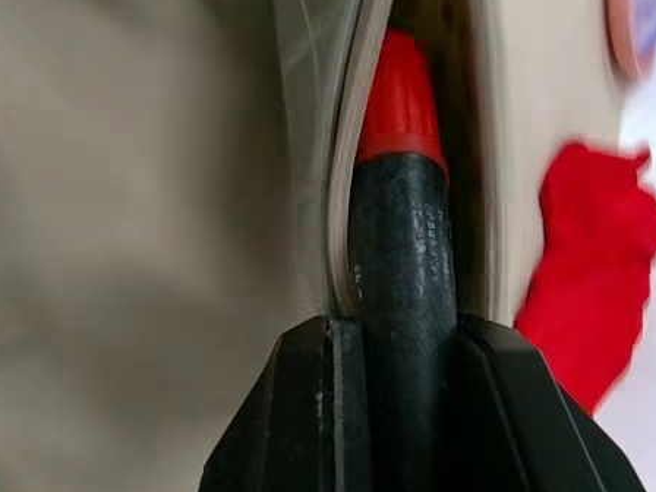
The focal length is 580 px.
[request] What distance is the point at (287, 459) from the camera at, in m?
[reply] The depth is 0.061 meters.
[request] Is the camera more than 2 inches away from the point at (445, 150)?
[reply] Yes
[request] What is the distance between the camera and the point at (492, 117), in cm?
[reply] 9.8 centimeters or so.
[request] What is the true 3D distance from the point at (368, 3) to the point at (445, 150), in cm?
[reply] The distance is about 3.0 centimeters.
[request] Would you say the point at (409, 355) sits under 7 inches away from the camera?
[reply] Yes
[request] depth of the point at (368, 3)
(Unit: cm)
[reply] Around 8.6 centimeters.
